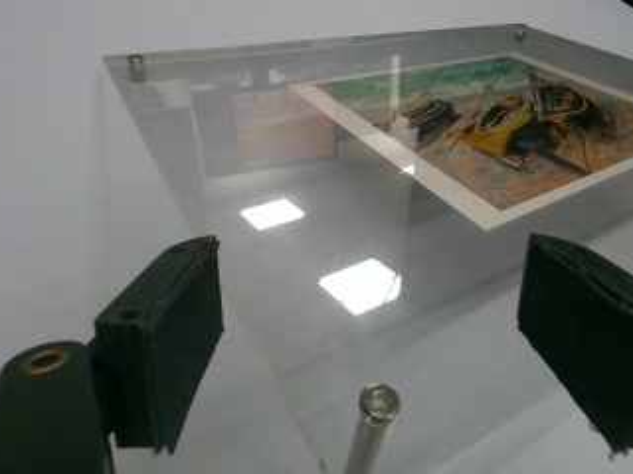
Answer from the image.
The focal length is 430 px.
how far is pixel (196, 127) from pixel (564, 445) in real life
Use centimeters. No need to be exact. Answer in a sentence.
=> The distance separating pixel (564, 445) and pixel (196, 127) is roughly 21 centimetres.
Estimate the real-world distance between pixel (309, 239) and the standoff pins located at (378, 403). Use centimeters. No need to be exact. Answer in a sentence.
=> The 3D distance between pixel (309, 239) and the standoff pins located at (378, 403) comes to 12 centimetres.
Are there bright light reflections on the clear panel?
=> Yes, there are
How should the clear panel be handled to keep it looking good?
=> Gently, avoiding scratches and fingerprints
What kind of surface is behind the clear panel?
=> A plain white wall
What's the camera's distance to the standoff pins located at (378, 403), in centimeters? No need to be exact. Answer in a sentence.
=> The standoff pins located at (378, 403) appears at a camera distance of 7 centimetres.
